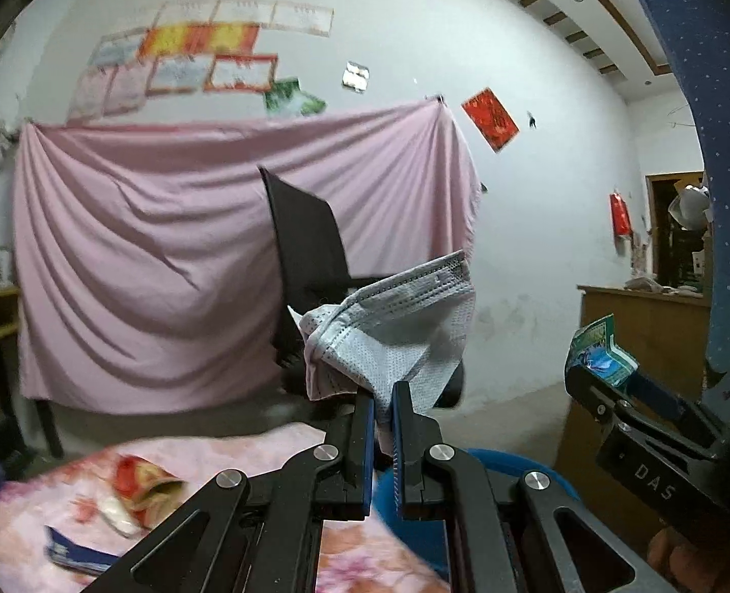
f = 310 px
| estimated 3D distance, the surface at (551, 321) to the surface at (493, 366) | 1.9 ft. |
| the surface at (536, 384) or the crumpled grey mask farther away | The surface at (536, 384). |
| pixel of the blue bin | (509, 464) |
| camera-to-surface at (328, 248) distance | 3.1 ft. |
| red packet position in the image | (140, 481) |
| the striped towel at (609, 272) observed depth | Can't see any striped towel. |
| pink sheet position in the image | (147, 253) |
